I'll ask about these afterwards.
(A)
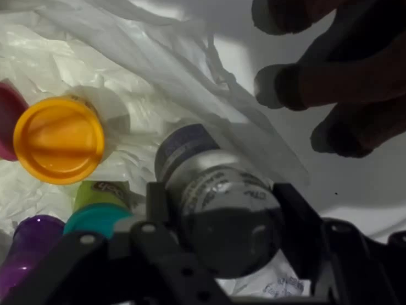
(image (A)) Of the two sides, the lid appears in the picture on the left.
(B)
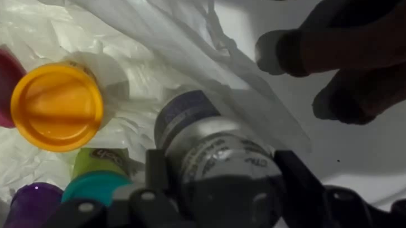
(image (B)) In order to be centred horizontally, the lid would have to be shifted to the right.
